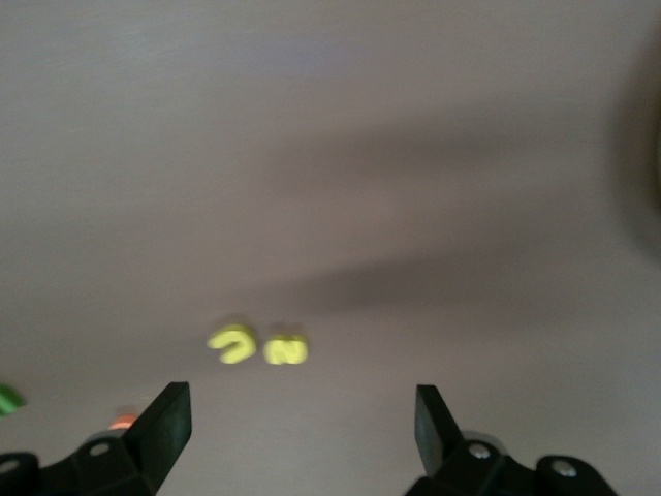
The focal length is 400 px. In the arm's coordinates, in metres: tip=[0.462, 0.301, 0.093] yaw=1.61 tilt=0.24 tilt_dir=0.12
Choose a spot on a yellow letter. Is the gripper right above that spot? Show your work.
Yellow letter: at (234, 336)
Where the gripper would land: (311, 287)
Error right in the picture: about -0.051 m
Error up in the picture: about -0.031 m
Picture right, in the arm's axes = (cos(yaw), sin(yaw)) = (cos(1.61), sin(1.61)) = (-0.039, 0.999)
Picture up, in the arm's axes = (-sin(yaw), cos(yaw)) = (-0.999, -0.039)
Move = error right * picture right + error up * picture up = -0.051 * (-0.039, 0.999) + (-0.031) * (-0.999, -0.039) = (0.033, -0.050) m
New position = tip + move = (0.462, 0.301) + (0.033, -0.050) = (0.495, 0.251) m
Distance to move = sqrt(0.033^2 + (-0.050)^2) = 0.060 m
Lined up (within 0.02 m)? 0.060 >= 0.02, so no
